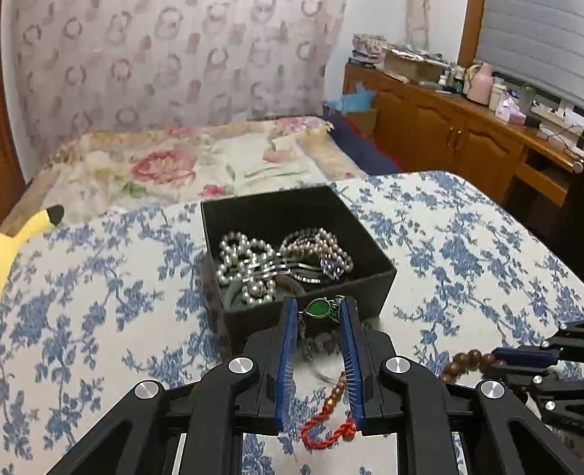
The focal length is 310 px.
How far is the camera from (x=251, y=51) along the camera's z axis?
1800 mm

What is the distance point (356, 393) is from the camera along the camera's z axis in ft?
0.240

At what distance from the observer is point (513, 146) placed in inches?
41.72

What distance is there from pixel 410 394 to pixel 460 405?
1.6 cm

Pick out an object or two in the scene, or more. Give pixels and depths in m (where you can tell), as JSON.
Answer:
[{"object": "black open box", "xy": [270, 209], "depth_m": 0.299}, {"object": "wooden cabinet", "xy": [446, 127], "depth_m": 1.402}, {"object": "green-stone necklace", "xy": [318, 309]}]

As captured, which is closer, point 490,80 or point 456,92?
point 490,80

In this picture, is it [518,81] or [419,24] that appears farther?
[419,24]

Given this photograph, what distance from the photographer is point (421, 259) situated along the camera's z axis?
0.314m

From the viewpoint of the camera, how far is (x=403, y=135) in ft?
5.629

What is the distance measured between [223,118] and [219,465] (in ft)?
7.308

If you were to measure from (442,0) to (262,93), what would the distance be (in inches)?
58.27

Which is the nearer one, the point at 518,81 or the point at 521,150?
the point at 521,150

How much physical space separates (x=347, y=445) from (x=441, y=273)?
204mm

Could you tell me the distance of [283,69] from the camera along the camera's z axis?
6.379ft

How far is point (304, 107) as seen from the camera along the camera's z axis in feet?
7.143

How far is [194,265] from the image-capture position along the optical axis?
0.290m

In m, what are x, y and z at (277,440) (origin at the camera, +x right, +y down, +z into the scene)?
(-0.012, 0.132, 0.171)

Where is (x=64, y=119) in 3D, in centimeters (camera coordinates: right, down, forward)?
(-153.9, -76.1, 154.2)
